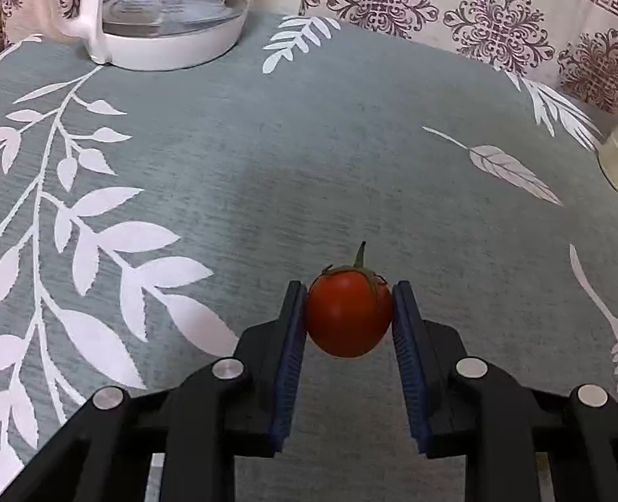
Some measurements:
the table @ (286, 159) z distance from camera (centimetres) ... 22
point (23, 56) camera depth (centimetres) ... 25
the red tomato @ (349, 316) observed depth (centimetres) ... 11
